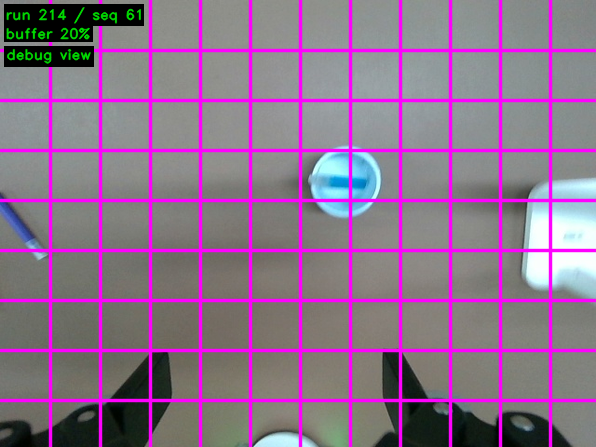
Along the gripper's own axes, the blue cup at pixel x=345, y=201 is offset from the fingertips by 8 cm right, 5 cm up and 40 cm forward.
